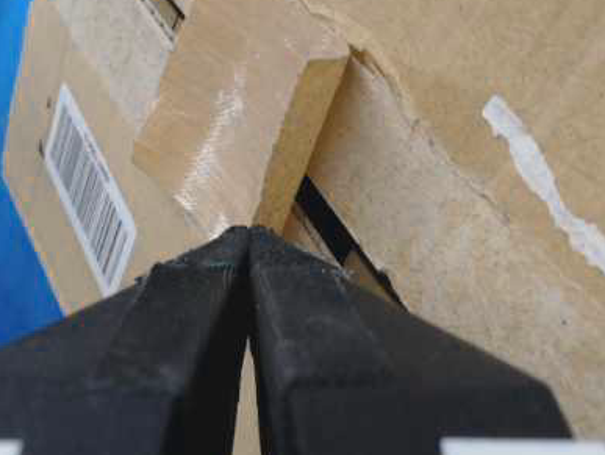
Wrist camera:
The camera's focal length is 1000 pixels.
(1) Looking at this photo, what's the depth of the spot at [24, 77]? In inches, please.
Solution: The distance between the lens and the spot at [24, 77] is 11.7 inches.
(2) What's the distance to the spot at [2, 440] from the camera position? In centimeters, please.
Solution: The spot at [2, 440] sits 6.8 centimeters from the camera.
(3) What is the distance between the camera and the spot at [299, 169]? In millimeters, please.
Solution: Looking through the camera, the spot at [299, 169] is about 184 millimeters away.
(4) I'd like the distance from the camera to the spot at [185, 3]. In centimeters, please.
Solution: The spot at [185, 3] has a depth from the camera of 21.8 centimeters.
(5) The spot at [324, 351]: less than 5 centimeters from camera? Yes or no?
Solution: No
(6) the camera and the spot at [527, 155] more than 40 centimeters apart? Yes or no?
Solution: No
